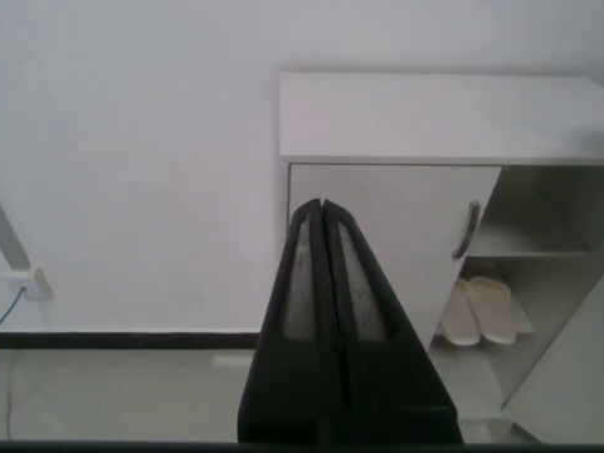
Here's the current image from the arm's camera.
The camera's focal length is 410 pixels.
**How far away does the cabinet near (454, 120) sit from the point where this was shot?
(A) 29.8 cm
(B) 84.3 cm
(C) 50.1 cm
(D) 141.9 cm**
C

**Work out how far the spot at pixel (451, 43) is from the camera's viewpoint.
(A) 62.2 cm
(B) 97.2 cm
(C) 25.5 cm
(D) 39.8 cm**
A

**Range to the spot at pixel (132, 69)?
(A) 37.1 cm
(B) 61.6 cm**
B

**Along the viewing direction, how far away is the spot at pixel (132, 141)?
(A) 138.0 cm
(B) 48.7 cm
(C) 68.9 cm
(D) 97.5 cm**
C

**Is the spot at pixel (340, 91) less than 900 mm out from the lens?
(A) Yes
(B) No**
A

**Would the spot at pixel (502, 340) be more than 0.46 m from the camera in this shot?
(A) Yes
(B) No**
A

